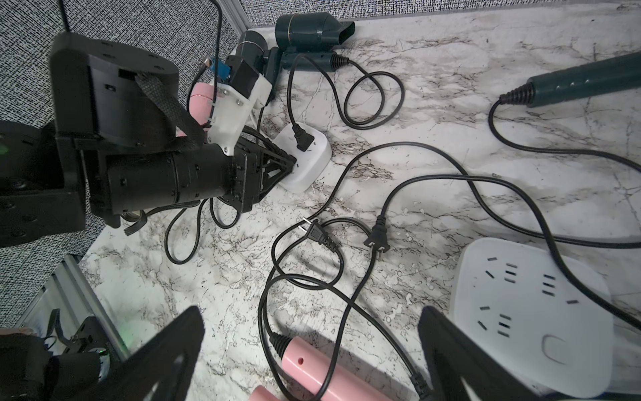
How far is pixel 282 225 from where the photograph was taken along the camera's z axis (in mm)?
347

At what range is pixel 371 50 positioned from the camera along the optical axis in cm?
44.0

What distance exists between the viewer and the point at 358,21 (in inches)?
20.73

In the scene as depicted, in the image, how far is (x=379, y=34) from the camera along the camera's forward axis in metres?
0.450

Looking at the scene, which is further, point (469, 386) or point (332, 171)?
point (332, 171)

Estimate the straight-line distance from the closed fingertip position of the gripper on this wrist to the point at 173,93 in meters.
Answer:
0.172

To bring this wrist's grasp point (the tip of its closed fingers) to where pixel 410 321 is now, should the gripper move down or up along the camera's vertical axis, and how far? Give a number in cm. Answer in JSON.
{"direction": "down", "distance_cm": 7.6}

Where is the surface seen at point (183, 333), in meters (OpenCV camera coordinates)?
(-0.046, 0.047, 0.081)

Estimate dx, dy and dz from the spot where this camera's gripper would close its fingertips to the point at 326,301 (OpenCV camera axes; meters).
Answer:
(0.017, 0.073, 0.183)

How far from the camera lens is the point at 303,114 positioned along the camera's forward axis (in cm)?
43.3

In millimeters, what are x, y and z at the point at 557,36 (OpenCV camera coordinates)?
(344, -206, 313)

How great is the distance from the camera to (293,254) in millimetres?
320

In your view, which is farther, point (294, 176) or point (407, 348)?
point (294, 176)

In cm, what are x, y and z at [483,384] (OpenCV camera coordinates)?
(5.1, 5.3, 6.7)

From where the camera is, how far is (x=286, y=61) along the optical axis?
48.3 cm

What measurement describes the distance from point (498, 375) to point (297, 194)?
0.310m

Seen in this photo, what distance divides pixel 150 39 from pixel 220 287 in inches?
23.37

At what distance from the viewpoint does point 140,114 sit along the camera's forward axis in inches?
5.96

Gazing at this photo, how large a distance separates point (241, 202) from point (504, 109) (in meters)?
0.357

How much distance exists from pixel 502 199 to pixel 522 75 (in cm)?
18.2

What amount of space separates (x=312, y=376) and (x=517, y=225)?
25.9cm

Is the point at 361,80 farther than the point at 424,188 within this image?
Yes

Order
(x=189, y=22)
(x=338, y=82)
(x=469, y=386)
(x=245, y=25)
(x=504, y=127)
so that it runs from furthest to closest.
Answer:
1. (x=245, y=25)
2. (x=189, y=22)
3. (x=338, y=82)
4. (x=504, y=127)
5. (x=469, y=386)

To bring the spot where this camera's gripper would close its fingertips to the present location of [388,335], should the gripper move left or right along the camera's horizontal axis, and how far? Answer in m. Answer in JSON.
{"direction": "right", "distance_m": 0.080}

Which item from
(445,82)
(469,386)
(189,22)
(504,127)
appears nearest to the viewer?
(469,386)

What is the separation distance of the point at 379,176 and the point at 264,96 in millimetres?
184

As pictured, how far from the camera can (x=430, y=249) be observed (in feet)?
0.853
